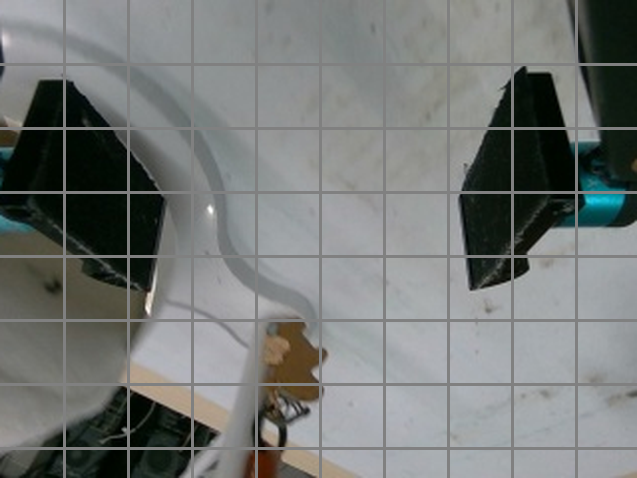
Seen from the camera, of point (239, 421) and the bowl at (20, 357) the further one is point (239, 421).
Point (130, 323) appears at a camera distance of 18.7 cm.
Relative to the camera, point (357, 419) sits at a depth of 38.7 cm.
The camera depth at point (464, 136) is 20.9 cm.
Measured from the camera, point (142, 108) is 20.4 cm away.
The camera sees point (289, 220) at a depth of 25.2 cm.
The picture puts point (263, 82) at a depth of 20.3 cm.
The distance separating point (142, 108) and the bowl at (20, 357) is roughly 11.5 cm.
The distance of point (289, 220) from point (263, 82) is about 7.9 cm.
